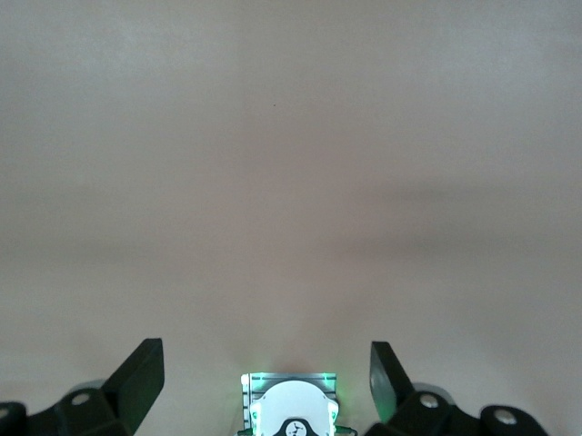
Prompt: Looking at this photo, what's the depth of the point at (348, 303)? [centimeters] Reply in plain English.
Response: Roughly 67 centimetres.

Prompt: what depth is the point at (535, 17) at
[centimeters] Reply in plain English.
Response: Estimated at 52 centimetres.

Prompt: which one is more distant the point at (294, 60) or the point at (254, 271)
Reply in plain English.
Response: That's the point at (254, 271).

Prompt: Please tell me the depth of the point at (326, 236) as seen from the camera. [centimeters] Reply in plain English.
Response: Roughly 63 centimetres.

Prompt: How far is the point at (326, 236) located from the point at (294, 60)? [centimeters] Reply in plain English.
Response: Somewhere around 29 centimetres.

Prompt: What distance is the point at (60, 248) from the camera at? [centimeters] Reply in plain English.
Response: The depth is 63 centimetres.

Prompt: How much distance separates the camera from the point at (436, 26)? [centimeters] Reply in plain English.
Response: It's roughly 52 centimetres from the lens.

